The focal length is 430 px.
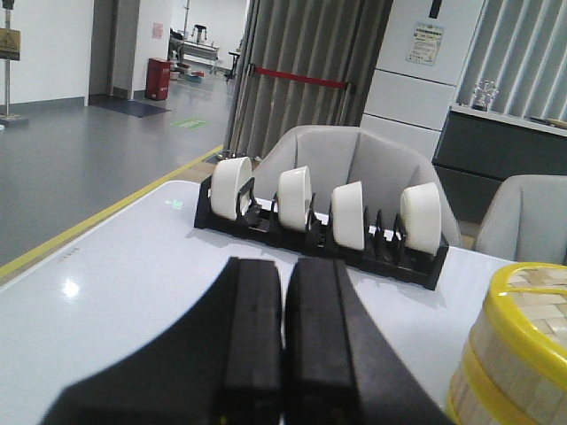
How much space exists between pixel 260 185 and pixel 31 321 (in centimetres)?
57.9

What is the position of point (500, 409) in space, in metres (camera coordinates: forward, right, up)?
(0.357, 0.176, -0.177)

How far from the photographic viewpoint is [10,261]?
6.297ft

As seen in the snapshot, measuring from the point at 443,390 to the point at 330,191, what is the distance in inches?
24.17

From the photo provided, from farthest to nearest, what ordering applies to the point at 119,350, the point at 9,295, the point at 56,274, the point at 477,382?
the point at 56,274, the point at 9,295, the point at 119,350, the point at 477,382

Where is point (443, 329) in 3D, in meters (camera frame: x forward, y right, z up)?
(0.584, 0.213, -0.183)

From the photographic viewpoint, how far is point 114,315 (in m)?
0.470

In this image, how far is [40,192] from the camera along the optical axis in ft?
8.791

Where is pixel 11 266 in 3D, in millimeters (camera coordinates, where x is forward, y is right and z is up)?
(1888, -1174, -321)

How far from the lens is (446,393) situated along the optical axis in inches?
18.15

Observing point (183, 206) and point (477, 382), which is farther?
point (183, 206)

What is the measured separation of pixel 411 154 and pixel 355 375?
996 millimetres

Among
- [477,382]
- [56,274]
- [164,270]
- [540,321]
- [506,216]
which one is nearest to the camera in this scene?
[540,321]

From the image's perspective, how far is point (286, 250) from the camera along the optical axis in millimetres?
709

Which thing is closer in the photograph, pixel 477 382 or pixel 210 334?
pixel 210 334

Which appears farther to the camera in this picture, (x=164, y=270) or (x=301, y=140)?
(x=301, y=140)

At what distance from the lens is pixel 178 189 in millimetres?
872

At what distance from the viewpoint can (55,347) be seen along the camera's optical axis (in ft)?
1.344

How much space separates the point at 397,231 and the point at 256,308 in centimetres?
69.7

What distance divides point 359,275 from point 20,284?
0.455 meters

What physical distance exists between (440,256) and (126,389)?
0.667 meters

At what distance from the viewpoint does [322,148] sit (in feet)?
3.410

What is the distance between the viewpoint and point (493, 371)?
37.2cm
